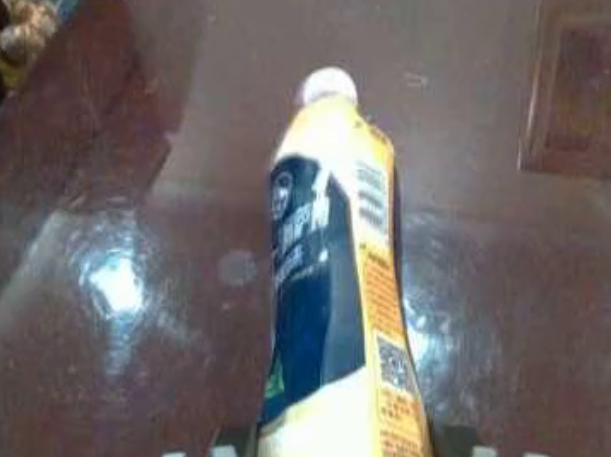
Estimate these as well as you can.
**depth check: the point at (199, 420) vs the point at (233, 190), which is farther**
The point at (233, 190)

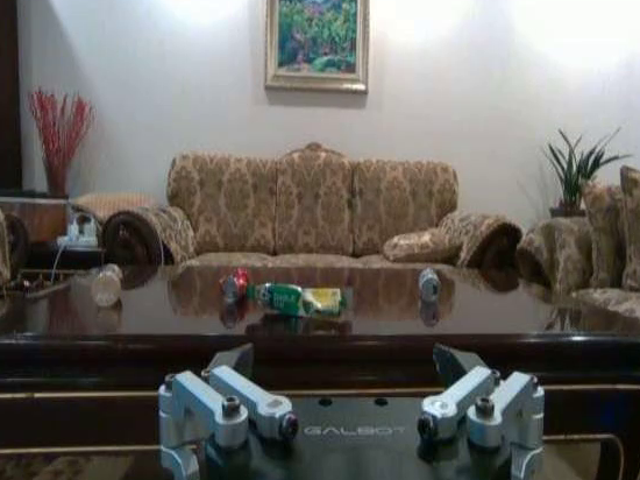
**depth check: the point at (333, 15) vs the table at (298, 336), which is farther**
The point at (333, 15)

